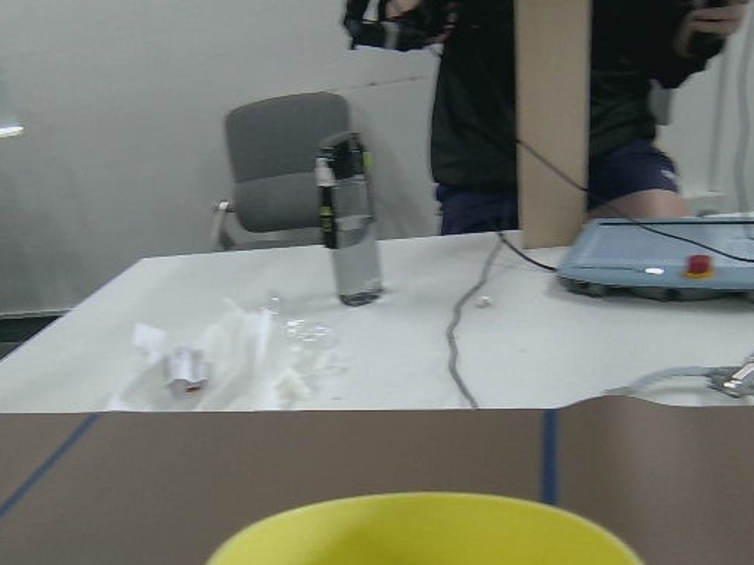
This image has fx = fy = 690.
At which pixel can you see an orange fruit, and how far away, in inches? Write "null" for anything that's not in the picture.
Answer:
null
